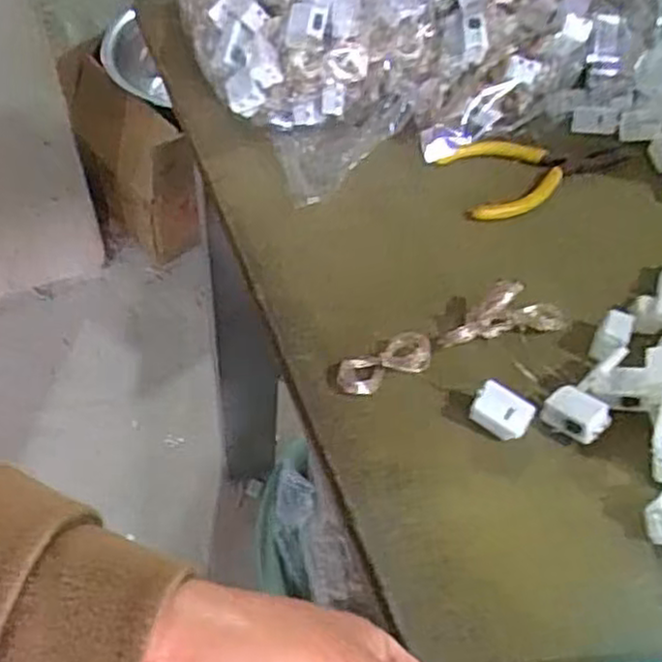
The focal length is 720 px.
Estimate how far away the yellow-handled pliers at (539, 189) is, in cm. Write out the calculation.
Edge pixels: (432, 162), (626, 160)
True size across the line of sight: about 12.2 cm
Apparent size = sqrt((626 - 432)^2 + (162 - 160)^2) = 194 px
Depth = focal length * true size / apparent size = 720 * 12.2 / 194 = 45.3 cm
